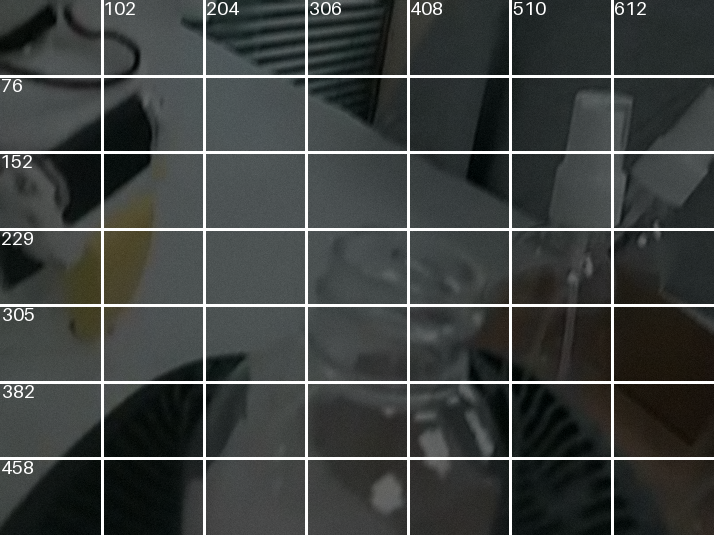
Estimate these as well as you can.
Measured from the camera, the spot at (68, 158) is 224 mm away.
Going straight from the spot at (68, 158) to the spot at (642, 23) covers 315 mm.
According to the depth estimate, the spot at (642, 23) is 415 mm from the camera.
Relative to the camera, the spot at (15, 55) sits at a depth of 227 mm.
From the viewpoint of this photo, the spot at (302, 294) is 384 mm away.
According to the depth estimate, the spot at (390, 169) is 533 mm from the camera.
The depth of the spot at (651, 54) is 414 mm.
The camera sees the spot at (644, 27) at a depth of 415 mm.
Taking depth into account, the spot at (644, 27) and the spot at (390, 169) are 184 mm apart.
